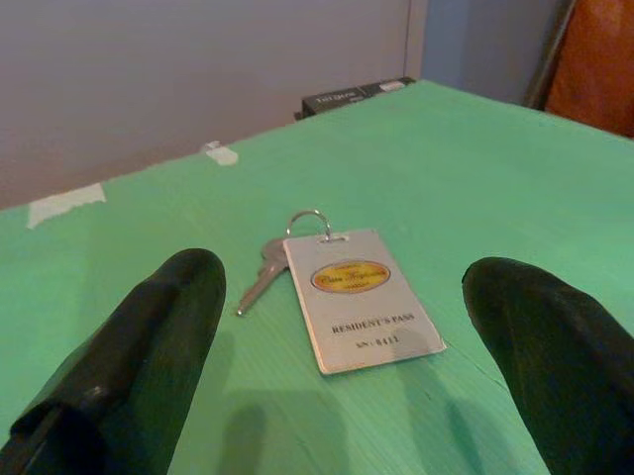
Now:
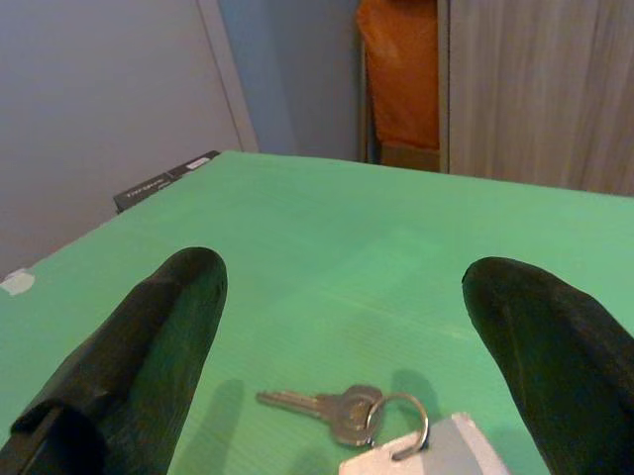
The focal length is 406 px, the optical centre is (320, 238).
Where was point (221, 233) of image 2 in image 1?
[430, 164]
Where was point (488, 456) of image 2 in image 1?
out of view
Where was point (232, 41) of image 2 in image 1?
out of view
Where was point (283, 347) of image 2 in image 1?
hidden
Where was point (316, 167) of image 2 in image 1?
[536, 124]
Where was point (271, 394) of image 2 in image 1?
hidden
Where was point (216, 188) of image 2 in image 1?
[416, 116]
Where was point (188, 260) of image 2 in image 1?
on the gripper
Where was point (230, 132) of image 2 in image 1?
[400, 63]
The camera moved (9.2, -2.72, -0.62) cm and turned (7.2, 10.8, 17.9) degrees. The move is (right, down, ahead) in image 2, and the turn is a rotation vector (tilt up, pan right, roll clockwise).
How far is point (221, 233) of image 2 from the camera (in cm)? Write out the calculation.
Same point in image 1: (430, 164)
Lens distortion: small
Without the rotation = (430, 164) rotated by (-7.2, -10.8, -17.9) degrees = (332, 199)
Parallax in x = 332 - 221 = 111 px
Pixels from centre = 332 - 320 = 12 px
Depth = (focal length * move right - pixels from centre * move ahead) / parallax = (406 * 9.2 - 12 * (-0.62)) / 111 = (3735.2 - (-7.44)) / 111 = 3742.64 / 111 = 33.7 cm
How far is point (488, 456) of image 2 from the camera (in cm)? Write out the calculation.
Same point in image 1: out of view, so can't triangulate
Estimated depth: about 15.0 cm
